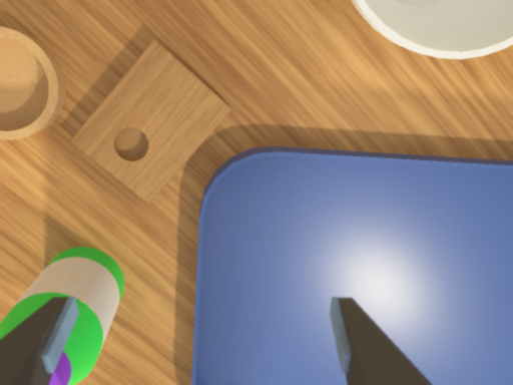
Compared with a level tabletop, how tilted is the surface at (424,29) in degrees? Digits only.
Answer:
53
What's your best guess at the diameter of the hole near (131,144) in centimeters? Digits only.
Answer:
1.8
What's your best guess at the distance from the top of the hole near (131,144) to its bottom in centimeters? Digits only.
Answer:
0.7
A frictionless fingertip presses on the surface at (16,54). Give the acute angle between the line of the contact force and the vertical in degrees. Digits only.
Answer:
0
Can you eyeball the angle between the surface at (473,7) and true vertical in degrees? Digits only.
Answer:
40
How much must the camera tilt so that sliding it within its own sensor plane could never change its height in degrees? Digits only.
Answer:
16
